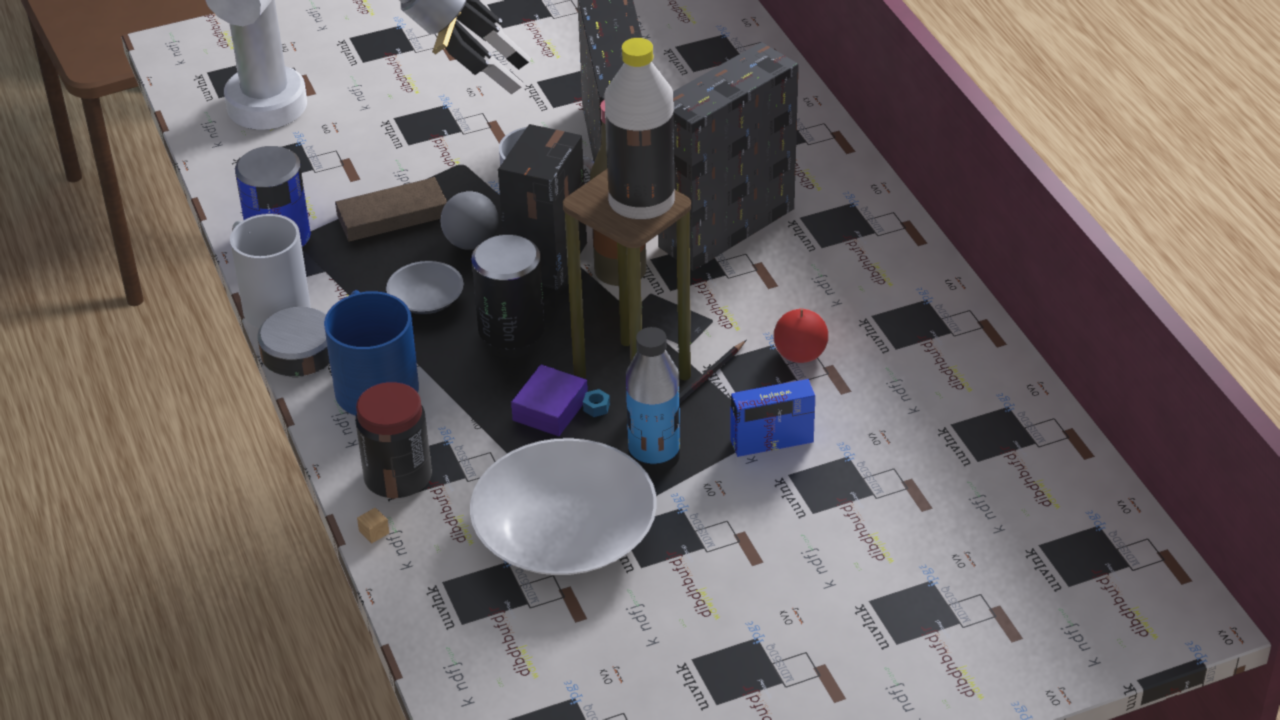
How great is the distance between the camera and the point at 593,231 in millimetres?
2616

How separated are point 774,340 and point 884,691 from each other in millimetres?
475

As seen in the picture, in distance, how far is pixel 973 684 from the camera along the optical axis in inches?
86.93

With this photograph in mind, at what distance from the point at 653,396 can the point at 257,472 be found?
1443 millimetres

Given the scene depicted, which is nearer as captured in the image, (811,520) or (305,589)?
(811,520)

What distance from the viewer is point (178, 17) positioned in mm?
3766

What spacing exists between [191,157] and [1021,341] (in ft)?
3.375

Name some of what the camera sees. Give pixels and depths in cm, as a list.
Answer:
- box (390, 209): 272.1 cm
- cube (373, 525): 234.7 cm

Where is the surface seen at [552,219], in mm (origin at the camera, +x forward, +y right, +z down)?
(2571, -96, -155)

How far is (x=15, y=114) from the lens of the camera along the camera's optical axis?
4.356 meters

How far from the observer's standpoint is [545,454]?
7.904 feet

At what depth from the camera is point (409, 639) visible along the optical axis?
226.4cm

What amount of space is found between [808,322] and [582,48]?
502mm

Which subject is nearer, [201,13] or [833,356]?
[833,356]

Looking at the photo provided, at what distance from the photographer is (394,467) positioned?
236.7cm

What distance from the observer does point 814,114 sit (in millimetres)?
2874

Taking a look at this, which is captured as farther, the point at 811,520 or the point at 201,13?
the point at 201,13

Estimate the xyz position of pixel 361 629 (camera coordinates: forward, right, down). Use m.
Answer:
(3.405, -0.407, 0.393)
